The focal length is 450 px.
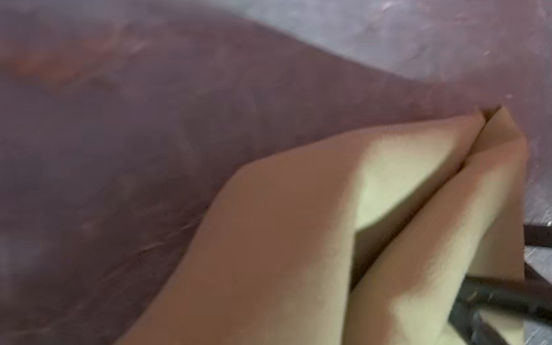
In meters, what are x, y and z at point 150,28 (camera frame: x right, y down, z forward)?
(-0.030, -0.033, 0.123)

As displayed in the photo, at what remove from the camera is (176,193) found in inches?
4.92

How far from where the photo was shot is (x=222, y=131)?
13.4 centimetres

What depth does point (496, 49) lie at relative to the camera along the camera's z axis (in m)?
0.236

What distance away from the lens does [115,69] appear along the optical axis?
11.7 cm

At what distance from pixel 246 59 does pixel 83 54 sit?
0.045m

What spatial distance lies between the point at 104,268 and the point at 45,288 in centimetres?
1.3

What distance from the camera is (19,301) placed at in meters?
0.103

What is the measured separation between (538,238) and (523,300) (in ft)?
0.213

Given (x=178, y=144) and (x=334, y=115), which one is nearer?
(x=178, y=144)

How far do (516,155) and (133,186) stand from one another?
0.132 meters

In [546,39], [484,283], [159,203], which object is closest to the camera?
[159,203]

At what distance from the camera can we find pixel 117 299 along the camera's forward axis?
114mm

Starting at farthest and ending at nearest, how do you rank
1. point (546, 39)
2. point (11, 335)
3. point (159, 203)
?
point (546, 39) > point (159, 203) > point (11, 335)

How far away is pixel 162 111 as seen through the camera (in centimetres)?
12.3

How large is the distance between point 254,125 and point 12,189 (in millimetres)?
64

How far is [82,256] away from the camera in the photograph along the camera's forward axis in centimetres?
11.0

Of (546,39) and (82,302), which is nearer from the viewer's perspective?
(82,302)

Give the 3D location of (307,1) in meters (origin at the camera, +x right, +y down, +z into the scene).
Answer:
(0.012, -0.052, 0.155)

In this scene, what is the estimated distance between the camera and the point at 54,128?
0.109 metres

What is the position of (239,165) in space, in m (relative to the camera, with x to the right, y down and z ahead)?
(-0.010, -0.001, 0.137)

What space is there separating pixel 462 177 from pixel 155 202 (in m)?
0.097
